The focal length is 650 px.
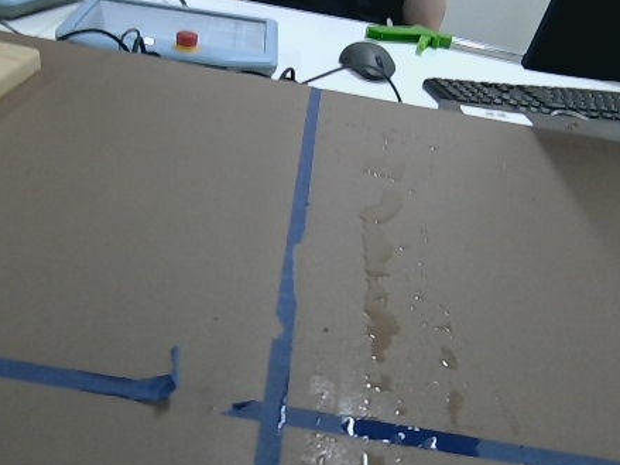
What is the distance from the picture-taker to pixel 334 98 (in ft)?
1.960

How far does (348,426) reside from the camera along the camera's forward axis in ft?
0.925

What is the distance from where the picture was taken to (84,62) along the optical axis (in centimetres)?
56.4

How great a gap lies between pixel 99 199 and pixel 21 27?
2.128 feet

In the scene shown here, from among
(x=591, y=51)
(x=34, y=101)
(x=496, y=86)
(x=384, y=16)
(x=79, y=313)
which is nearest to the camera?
(x=79, y=313)

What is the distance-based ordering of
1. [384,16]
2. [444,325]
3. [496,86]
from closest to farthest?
[444,325], [496,86], [384,16]

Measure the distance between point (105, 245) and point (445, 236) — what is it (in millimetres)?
213

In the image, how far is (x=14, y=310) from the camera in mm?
302

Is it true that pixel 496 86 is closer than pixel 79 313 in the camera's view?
No

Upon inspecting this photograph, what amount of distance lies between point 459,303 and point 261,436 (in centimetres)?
15.0

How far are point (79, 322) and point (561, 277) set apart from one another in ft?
0.934

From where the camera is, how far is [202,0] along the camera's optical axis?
1.188 meters

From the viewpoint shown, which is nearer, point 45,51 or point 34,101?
point 34,101

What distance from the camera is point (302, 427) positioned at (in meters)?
0.277

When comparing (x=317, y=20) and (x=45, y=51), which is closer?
(x=45, y=51)

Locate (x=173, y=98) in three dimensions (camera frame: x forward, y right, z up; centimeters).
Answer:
(53.5, -11.4, 11.1)

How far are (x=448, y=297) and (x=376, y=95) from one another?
59.9 centimetres

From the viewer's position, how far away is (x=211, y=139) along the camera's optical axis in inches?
19.09

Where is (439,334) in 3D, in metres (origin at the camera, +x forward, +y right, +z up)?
(0.344, 0.067, -0.053)

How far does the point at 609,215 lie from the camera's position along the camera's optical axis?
49.6 cm

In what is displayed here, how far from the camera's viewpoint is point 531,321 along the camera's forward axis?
36.8 centimetres

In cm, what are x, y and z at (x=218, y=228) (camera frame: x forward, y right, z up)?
(38.8, -5.5, 0.3)

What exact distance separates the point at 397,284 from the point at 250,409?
0.418 ft
